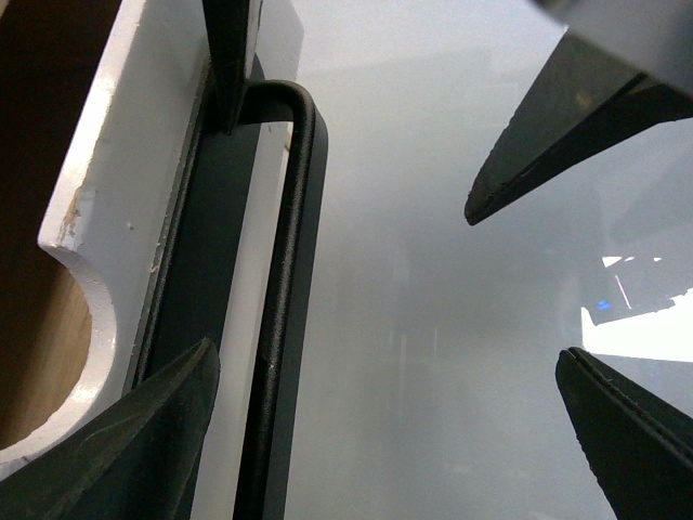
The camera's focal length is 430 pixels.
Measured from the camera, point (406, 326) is two hundred seventy-five millimetres away.
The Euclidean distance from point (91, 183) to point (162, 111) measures thirty-two millimetres.
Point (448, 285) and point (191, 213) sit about one hundred ninety-four millimetres from each other.
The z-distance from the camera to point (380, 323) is two hundred eighty-one millimetres.
